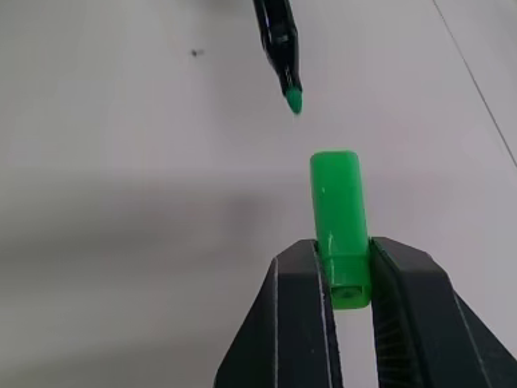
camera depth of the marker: 17.9 cm
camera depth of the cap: 10.1 cm
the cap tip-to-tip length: 3.2 cm
